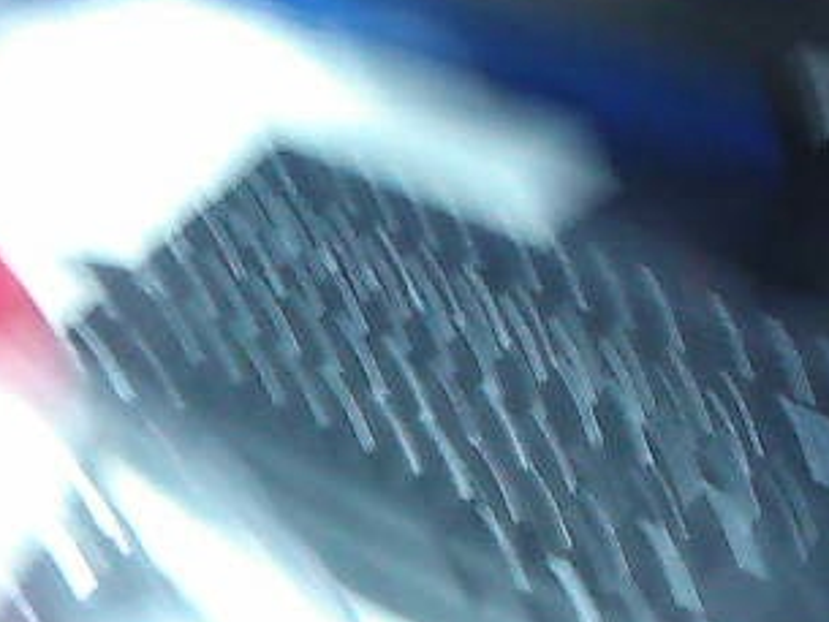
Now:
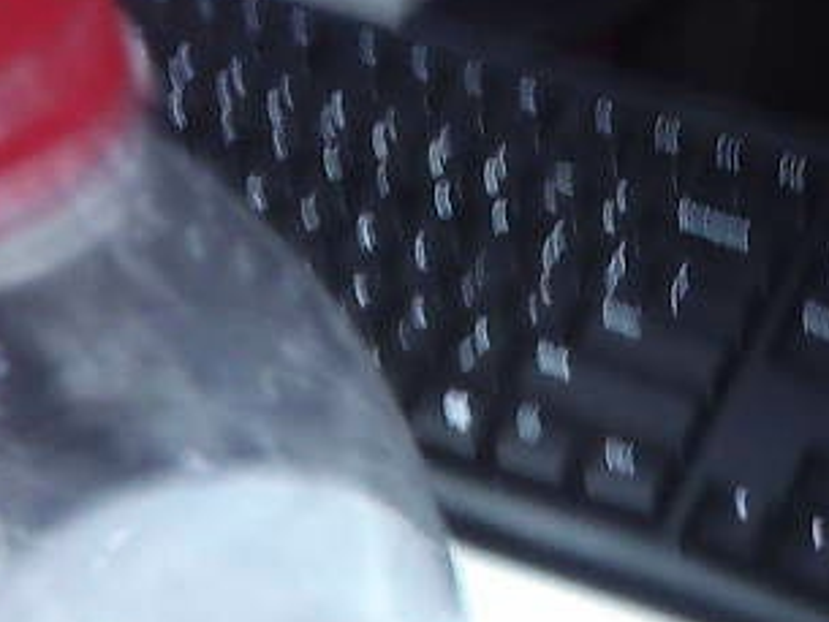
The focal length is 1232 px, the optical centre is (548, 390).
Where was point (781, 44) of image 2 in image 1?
out of view
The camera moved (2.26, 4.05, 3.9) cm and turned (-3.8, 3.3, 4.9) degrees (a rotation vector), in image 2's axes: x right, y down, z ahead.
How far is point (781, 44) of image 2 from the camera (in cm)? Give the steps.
Match in image 1: out of view, so can't triangulate
Depth ≈ 36.4 cm
